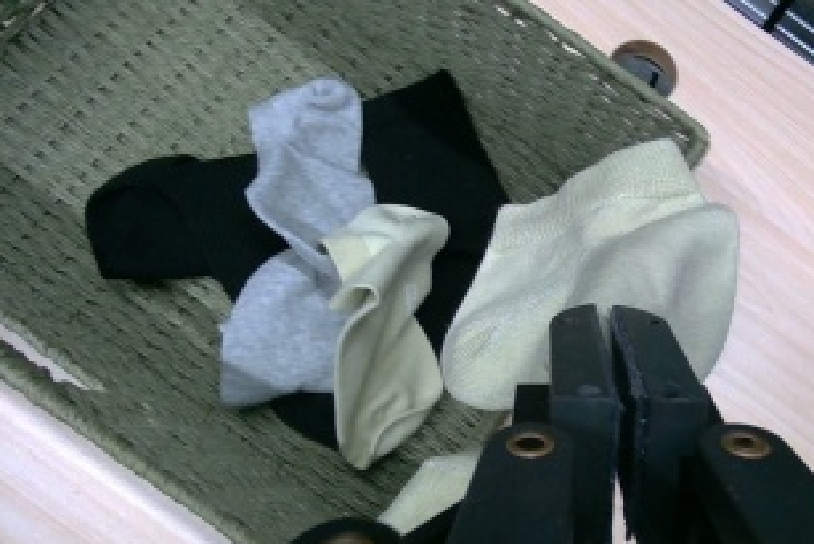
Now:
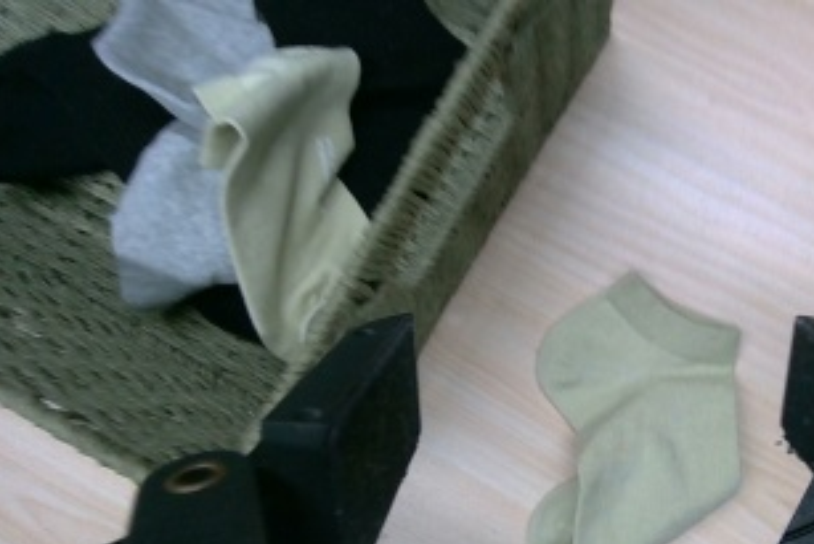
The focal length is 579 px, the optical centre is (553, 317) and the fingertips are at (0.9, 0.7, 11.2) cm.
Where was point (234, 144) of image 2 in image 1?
[366, 301]
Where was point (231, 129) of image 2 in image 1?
[368, 291]
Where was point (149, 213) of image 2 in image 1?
[259, 329]
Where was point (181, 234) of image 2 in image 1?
[282, 350]
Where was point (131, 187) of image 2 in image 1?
[244, 303]
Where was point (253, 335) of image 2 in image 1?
[329, 440]
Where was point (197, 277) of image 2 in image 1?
[287, 385]
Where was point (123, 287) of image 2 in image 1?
[221, 387]
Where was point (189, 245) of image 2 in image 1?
[287, 359]
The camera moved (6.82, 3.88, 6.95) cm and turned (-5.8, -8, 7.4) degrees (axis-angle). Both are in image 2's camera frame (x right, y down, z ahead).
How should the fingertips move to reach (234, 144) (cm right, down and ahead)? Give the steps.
Match in image 1: (366, 301)
Lens distortion: small
With the camera's turn undone = (366, 301) rotated by (5.8, 8, -7.4) degrees = (447, 262)
Shift in x = 447 - 234 = 213 px
Pixels from centre = 447 - 553 = -106 px
Depth = (focal length × move right - pixels from centre × move ahead) / shift = (579 × 6.82 - (-106) × 6.95) / 213 = (3948.78 - (-736.7)) / 213 = 4685.48 / 213 = 22.0 cm
Right of the camera = (x - centre x) × depth / focal length = (234 - 553) × 22.0 / 579 = -12.1 cm
Down from the camera = (y - centre y) × depth / focal length = (144 - 317) × 22.0 / 579 = -6.6 cm
Offset = (right, down, depth) - fingertips = (-12.1, -6.6, 22.0) - (0.9, 0.7, 11.2) = (-13.0, -7.3, 10.8) cm
Between the fingers? no
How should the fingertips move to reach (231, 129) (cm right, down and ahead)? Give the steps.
Match in image 1: (368, 291)
Lens distortion: small
With the camera's turn undone = (368, 291) rotated by (5.8, 8, -7.4) degrees = (447, 252)
Shift in x = 447 - 231 = 216 px
Pixels from centre = 447 - 553 = -106 px
Depth = (focal length × move right - pixels from centre × move ahead) / shift = (579 × 6.82 - (-106) × 6.95) / 216 = (3948.78 - (-736.7)) / 216 = 4685.48 / 216 = 21.7 cm
Right of the camera ≈ -12.2 cm
Down from the camera ≈ -7.2 cm
Offset = (right, down, depth) - fingertips = (-12.2, -7.2, 21.7) - (0.9, 0.7, 11.2) = (-13.1, -7.9, 10.5) cm
Between the fingers? no
